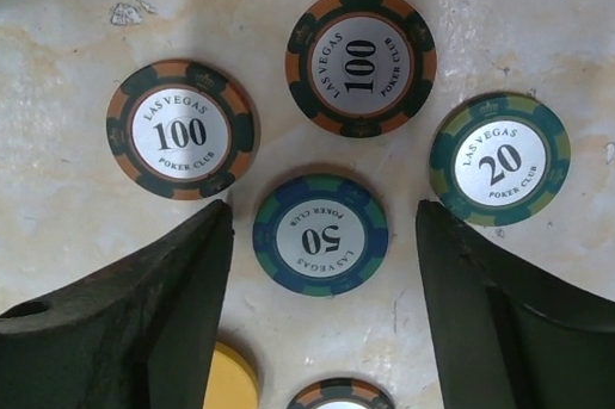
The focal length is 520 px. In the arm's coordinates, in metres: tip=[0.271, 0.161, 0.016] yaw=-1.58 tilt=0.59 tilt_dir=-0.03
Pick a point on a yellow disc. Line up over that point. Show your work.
Yellow disc: pixel (233, 395)
Where the gripper would land: (327, 209)
Error right in the image ~ -0.030 m
Error up in the image ~ -0.064 m
Image right, in the arm's axes = (cos(yaw), sin(yaw)) = (cos(-1.58), sin(-1.58)) = (-0.009, -1.000)
Image up, in the arm's axes = (-sin(yaw), cos(yaw)) = (1.000, -0.009)
Move = error right * image right + error up * image up = -0.030 * (-0.009, -1.000) + (-0.064) * (1.000, -0.009) = (-0.064, 0.031) m
Goal = tip + move = (0.271, 0.161) + (-0.064, 0.031) = (0.207, 0.192) m
Distance to move = sqrt((-0.064)**2 + 0.031**2) = 0.071 m
Lined up already (within 0.02 m)? 0.071 >= 0.02, so no
